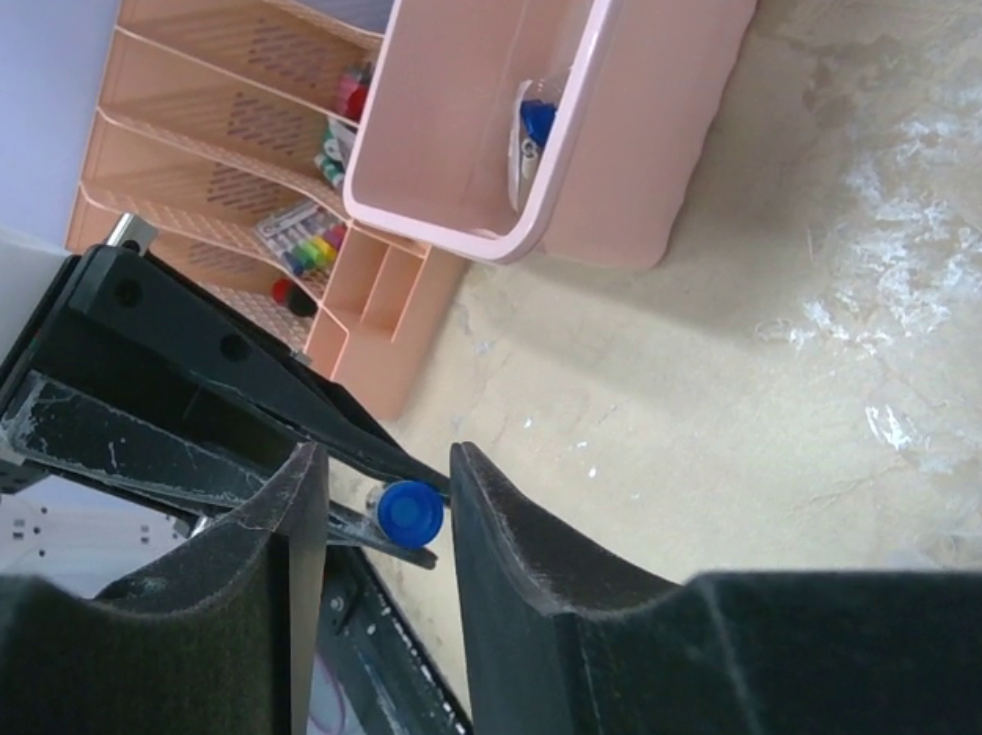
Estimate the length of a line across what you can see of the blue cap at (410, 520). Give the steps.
Real size: about 1.4 cm
Edge pixels: (410, 481), (410, 547)
Apparent size = 547 - 481 = 66 px
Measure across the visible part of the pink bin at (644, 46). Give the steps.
Real size: about 23.0 cm
Edge pixels: (363, 118), (705, 130)
Apparent size = sqrt((705 - 363)^2 + (130 - 118)^2) = 342 px
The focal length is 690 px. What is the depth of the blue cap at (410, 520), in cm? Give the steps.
Distance from the camera = focal length * real size / apparent size = 690 * 1.4 / 66 = 14.6 cm
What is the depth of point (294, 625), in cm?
8.9
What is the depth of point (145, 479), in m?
0.190
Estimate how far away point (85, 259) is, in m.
0.190
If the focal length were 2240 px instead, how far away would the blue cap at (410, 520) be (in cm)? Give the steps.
Distance from the camera = focal length * real size / apparent size = 2240 * 1.4 / 66 = 47.5 cm
